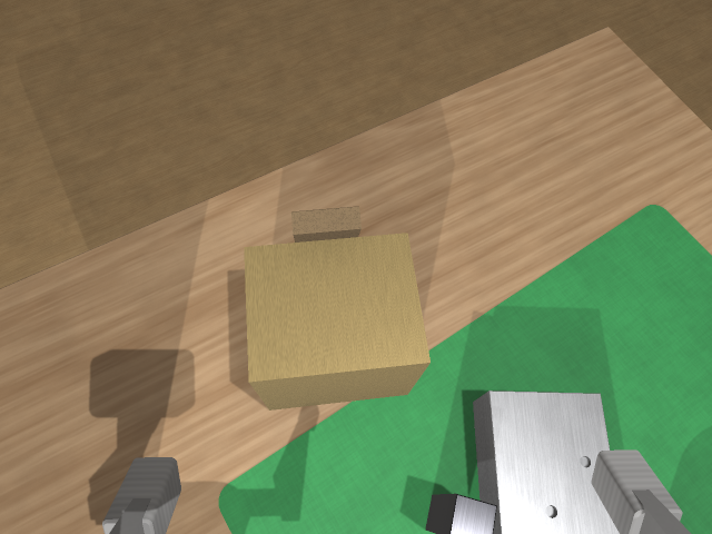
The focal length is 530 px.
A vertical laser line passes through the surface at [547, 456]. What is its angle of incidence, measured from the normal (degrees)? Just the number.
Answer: 0
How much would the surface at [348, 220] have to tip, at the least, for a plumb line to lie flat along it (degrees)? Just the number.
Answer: 74
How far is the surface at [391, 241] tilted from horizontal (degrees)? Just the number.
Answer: 0
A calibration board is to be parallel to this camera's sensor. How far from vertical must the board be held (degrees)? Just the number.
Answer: 66
